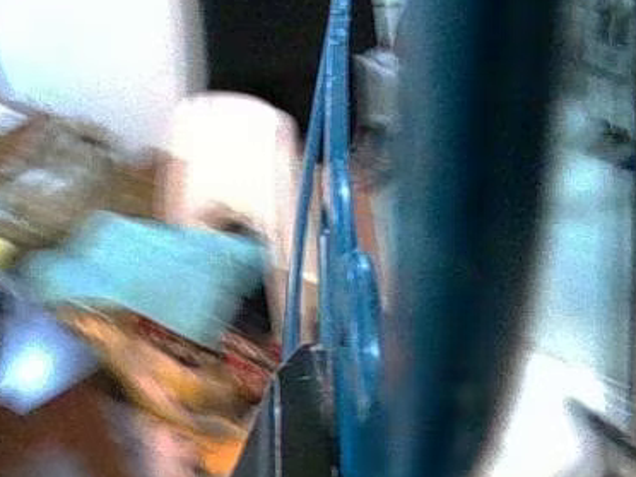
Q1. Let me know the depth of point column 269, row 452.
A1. 7.6 centimetres.

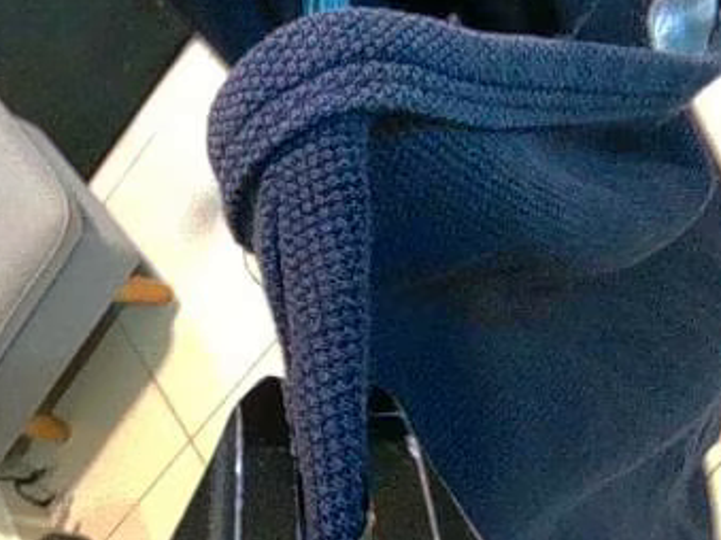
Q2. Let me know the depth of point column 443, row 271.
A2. 10.8 centimetres.

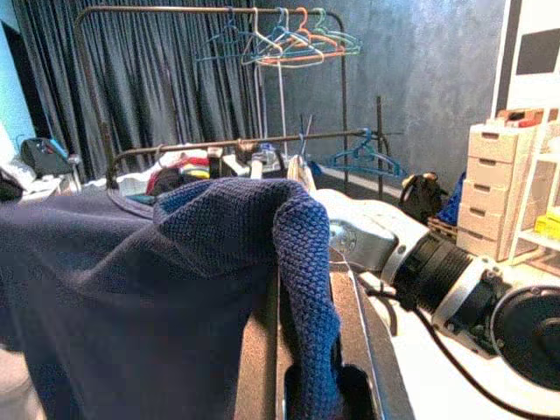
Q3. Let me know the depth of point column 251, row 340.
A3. 6.6 centimetres.

